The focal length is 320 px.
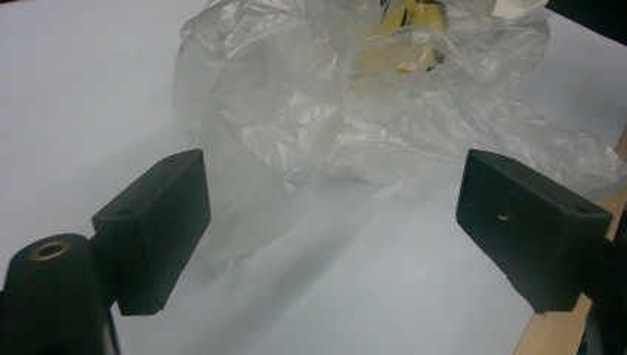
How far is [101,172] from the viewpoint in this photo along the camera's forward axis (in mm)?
228

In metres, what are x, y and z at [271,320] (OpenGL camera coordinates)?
(-0.026, -0.086, -0.194)

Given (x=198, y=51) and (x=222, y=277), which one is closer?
(x=198, y=51)

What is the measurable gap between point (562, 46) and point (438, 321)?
0.505 meters

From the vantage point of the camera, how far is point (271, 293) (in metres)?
0.203

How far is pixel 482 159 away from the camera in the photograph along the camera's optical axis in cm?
9.0

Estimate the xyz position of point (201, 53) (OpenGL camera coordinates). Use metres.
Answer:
(-0.054, 0.060, -0.154)

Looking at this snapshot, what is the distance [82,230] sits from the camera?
20.2 centimetres

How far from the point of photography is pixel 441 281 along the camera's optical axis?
23.2 centimetres

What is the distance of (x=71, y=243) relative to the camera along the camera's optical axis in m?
0.065

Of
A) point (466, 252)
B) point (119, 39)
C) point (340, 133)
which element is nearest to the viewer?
point (340, 133)

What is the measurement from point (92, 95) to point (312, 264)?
0.229 metres

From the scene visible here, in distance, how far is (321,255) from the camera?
0.225 m

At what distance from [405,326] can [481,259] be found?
0.089 meters

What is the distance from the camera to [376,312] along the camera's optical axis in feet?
0.686

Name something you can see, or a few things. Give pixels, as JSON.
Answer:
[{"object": "bag", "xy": [355, 111]}]

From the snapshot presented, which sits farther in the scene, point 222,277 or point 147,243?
point 222,277

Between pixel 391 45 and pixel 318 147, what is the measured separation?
0.141m
